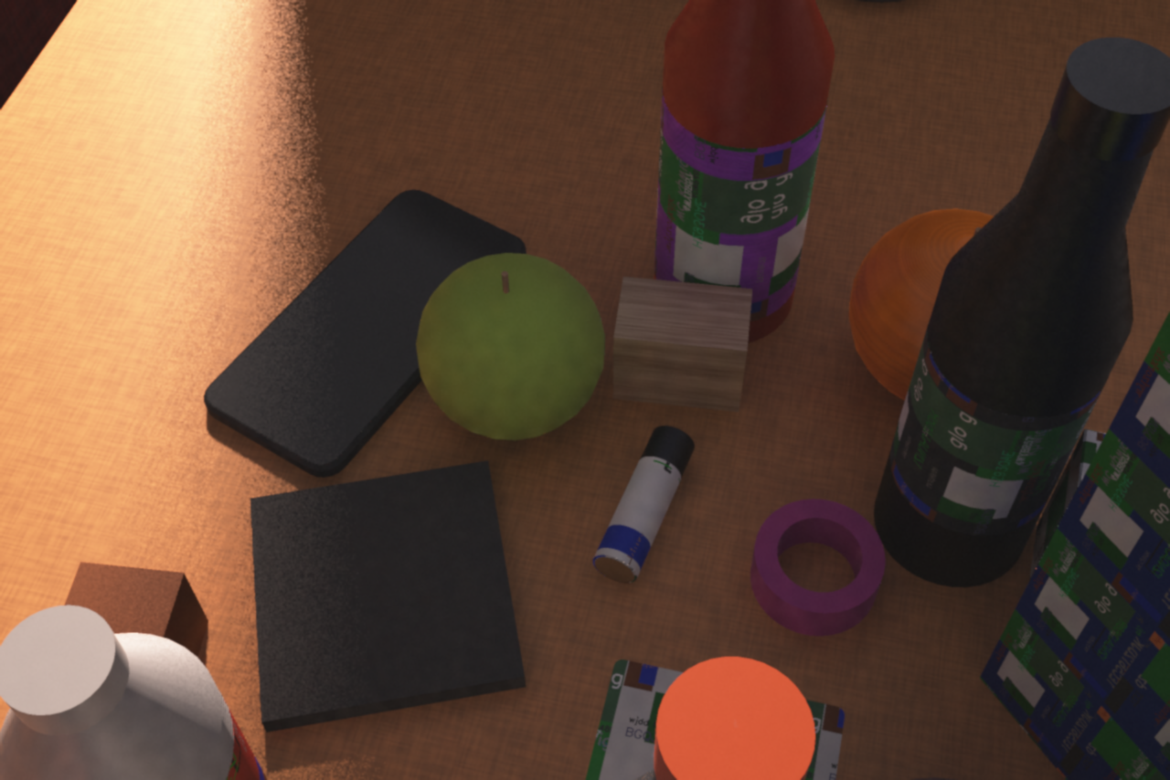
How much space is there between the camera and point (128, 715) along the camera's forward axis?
1.199 feet

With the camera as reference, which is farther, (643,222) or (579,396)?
(643,222)

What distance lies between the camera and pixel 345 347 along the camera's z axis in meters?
0.60

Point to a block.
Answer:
[681,343]

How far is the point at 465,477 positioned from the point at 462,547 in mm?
32

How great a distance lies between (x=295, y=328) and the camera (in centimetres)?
60.8

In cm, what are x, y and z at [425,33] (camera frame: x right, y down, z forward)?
(-8.3, -18.7, 73.3)

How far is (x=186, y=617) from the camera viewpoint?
0.51m

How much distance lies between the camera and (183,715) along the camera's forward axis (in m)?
0.38

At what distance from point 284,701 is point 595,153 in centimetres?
30.8

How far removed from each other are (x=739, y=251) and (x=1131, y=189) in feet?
0.64

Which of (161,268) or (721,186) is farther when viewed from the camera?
(161,268)

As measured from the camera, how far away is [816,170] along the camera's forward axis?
672 mm

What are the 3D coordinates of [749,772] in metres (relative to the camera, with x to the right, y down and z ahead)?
(0.030, 0.071, 0.260)

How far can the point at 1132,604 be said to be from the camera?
412mm

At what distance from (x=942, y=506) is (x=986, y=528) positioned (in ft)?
0.06

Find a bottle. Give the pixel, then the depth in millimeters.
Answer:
[1026, 330], 422 millimeters

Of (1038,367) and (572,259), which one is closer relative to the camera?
(1038,367)

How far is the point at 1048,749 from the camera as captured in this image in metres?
0.49
